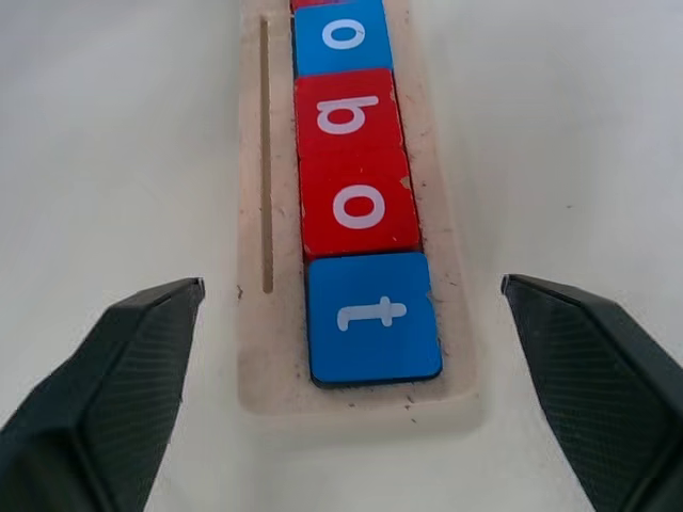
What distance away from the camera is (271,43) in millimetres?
156

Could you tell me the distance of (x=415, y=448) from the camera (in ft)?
0.36

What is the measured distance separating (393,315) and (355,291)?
1.1cm

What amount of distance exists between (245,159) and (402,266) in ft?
0.22

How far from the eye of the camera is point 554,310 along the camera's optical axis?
81mm

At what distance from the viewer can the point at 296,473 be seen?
11.0 centimetres

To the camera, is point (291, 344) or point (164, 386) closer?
point (164, 386)

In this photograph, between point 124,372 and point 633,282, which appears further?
point 633,282

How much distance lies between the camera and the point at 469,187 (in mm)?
134

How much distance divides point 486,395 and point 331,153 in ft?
0.26

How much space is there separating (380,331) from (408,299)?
0.01 m

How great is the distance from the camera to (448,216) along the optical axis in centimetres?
12.8

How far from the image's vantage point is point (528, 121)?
14.3 cm

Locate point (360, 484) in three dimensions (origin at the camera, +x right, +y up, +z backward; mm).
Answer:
(6, -60, -109)

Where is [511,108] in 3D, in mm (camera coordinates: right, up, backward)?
(61, 51, -145)

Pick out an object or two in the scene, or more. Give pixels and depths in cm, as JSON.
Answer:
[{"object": "wooden tray", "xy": [268, 351], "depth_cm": 11.4}]

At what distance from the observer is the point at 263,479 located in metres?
0.11

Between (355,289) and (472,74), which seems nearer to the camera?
(355,289)
